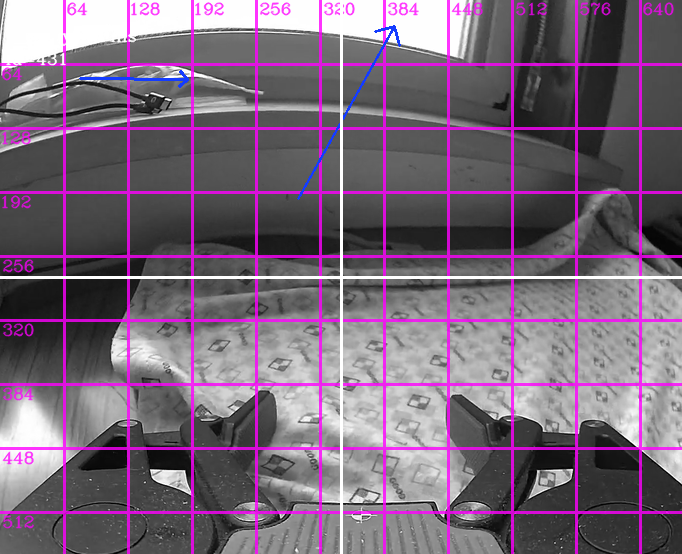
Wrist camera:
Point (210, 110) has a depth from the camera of 22.1 centimeters.
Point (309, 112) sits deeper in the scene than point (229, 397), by 8.4 centimeters.
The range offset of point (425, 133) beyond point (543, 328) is 4.8 centimeters.
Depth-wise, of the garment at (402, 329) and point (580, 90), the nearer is the garment at (402, 329).
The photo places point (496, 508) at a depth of 5.7 centimeters.
